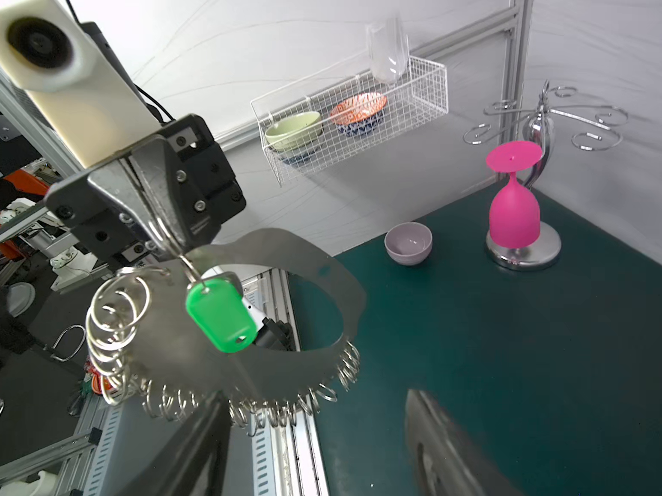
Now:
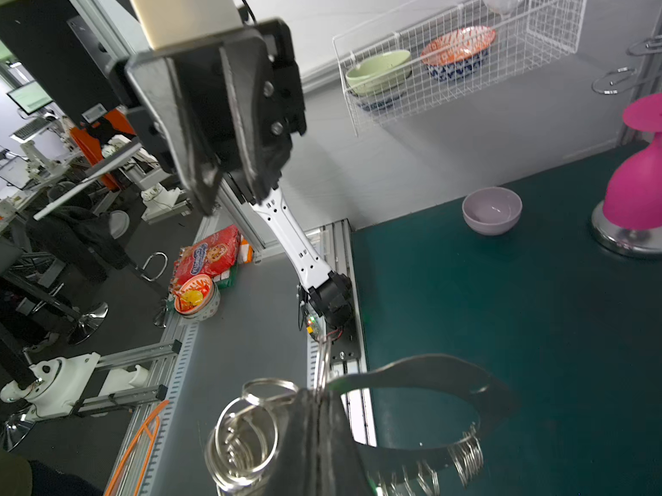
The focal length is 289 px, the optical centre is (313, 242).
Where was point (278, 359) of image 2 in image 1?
hidden
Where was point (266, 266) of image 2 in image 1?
hidden
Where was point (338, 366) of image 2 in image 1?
[285, 418]
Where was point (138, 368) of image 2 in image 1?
[42, 475]
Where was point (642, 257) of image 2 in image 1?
[526, 270]
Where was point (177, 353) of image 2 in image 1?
[96, 444]
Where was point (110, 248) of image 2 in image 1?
[8, 328]
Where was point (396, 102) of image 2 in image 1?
[312, 156]
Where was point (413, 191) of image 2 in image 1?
[340, 232]
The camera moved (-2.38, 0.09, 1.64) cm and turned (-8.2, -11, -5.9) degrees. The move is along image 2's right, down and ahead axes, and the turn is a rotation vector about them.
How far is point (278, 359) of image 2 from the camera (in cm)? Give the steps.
Same point in image 1: hidden, so can't triangulate
Depth ≈ 66.9 cm
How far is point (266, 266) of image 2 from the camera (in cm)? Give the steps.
Same point in image 1: hidden, so can't triangulate
Depth ≈ 89.4 cm
